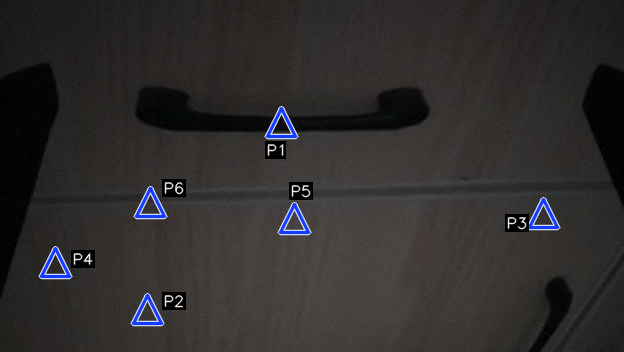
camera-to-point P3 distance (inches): 14.6
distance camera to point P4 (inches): 14.1
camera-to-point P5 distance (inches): 13.9
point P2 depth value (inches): 15.7
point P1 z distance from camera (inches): 11.2
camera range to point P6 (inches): 13.0
